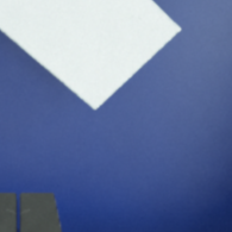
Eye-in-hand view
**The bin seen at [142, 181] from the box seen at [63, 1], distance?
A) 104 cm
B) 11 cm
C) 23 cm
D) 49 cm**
B

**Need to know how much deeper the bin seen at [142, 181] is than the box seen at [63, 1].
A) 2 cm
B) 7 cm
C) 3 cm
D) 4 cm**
B

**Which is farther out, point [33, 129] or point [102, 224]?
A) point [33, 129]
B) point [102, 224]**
B

